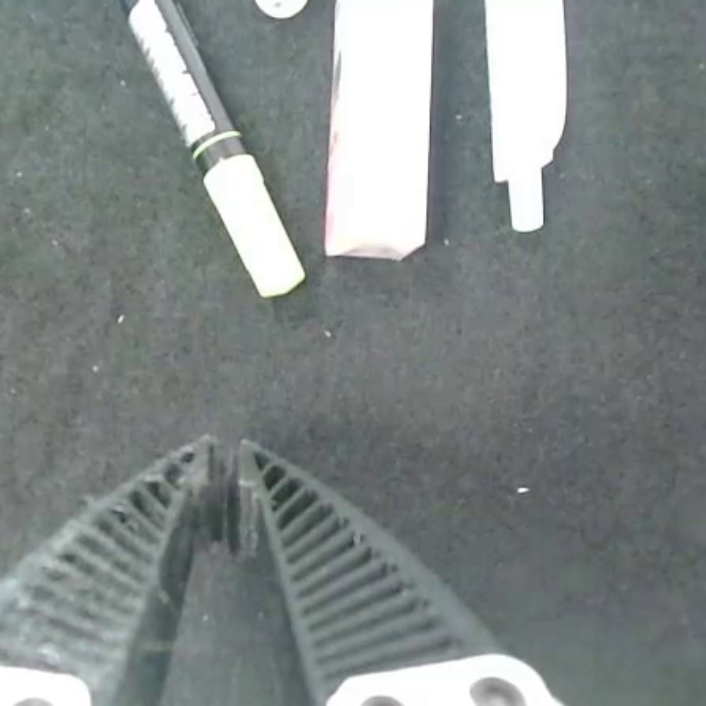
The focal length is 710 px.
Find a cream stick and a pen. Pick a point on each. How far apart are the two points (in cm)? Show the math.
Cream stick: at (381, 119), depth: about 12.9 cm
Pen: at (526, 97), depth: about 14.0 cm
Offset in the image plane: about 3.1 cm
Depth offset = 14.0 - 12.9 = 1.1 cm
Straight-line distance = sqrt(offset in the image plane^2 + depth offset^2) = sqrt(3.1^2 + 1.1^2) = 3.3 cm
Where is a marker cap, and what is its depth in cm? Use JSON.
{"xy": [255, 226], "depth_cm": 13.5}
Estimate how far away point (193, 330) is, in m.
0.144
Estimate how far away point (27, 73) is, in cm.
14.8
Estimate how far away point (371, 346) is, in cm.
14.3
